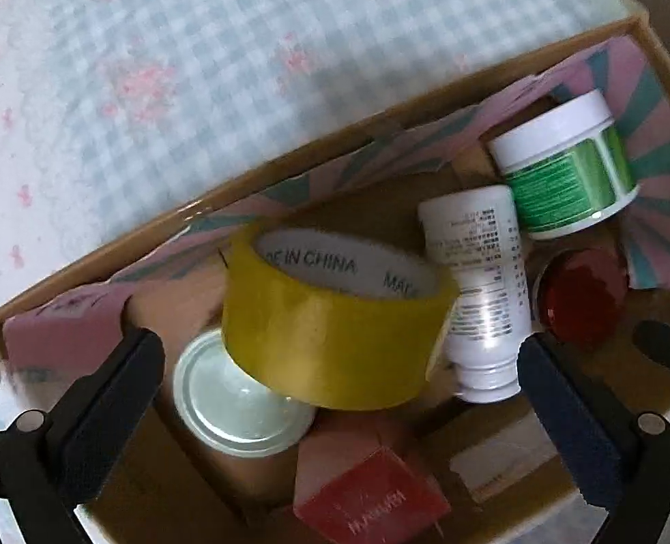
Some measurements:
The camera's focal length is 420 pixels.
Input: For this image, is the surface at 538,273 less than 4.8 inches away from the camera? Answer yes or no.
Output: no
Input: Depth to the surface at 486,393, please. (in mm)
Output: 188
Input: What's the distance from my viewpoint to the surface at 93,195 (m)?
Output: 0.222
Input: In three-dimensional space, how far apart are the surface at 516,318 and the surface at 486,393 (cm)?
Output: 3.9
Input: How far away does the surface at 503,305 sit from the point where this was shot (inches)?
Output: 7.2
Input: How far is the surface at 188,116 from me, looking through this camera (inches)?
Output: 8.6
